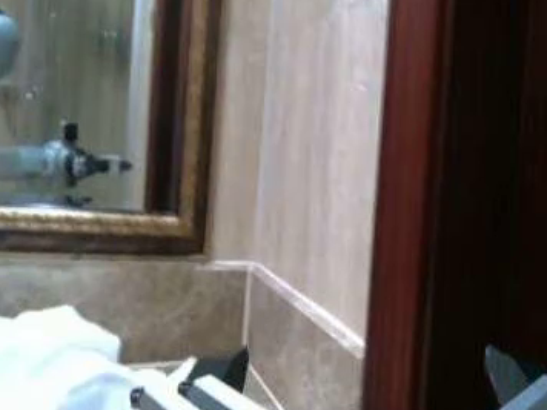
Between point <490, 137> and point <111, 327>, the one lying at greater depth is point <111, 327>.
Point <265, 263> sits 0.806 m from the camera.
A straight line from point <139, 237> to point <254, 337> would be 0.206 m long.
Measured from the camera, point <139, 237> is 0.763 m away.
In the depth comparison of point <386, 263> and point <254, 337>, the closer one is point <386, 263>.
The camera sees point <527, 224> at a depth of 0.446 m.
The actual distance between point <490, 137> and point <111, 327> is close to 0.567 m.
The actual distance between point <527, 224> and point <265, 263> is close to 0.443 m.
